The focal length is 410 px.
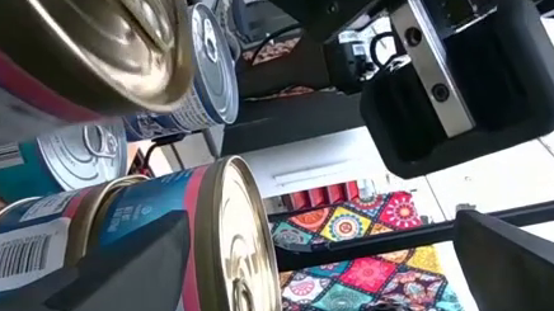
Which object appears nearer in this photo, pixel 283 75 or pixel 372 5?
pixel 372 5

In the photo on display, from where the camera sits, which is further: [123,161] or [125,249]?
[123,161]

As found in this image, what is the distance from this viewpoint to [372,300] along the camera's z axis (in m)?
2.610

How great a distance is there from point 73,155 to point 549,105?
0.676ft

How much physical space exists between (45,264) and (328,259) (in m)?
0.709

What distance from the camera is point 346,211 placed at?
325.7 cm

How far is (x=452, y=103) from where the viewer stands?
5.10 inches

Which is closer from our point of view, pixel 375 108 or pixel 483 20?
pixel 483 20

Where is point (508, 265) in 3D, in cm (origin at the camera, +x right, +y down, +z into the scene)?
(4.7, 2.2, 8.2)

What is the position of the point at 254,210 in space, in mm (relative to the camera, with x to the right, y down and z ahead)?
(-9, 22, 167)

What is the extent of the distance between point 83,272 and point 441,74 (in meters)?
0.111

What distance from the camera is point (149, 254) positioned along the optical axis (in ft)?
0.266

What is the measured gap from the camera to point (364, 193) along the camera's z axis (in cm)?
340.8

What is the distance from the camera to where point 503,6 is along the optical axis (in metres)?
0.120

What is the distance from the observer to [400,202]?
321.9 cm

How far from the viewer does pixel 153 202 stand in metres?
0.128

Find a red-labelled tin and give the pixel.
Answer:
[42, 12]

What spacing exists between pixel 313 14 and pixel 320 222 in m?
3.171
